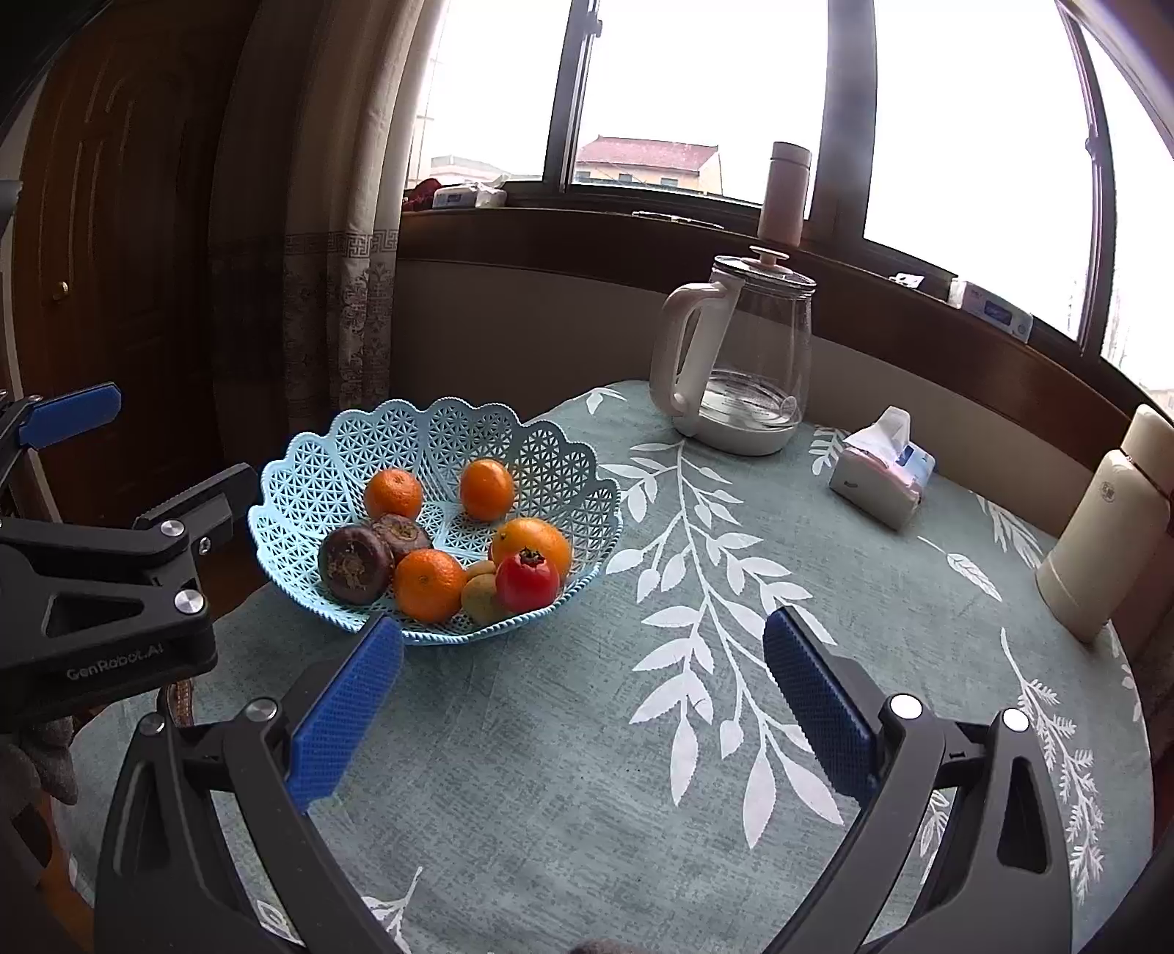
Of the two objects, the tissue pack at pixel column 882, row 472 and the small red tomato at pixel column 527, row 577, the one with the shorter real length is the small red tomato.
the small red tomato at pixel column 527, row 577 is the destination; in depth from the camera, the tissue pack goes closer
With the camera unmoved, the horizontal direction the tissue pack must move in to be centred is left.
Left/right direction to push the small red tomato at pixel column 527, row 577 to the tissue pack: right.
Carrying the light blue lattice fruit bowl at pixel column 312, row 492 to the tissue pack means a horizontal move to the right in the frame.
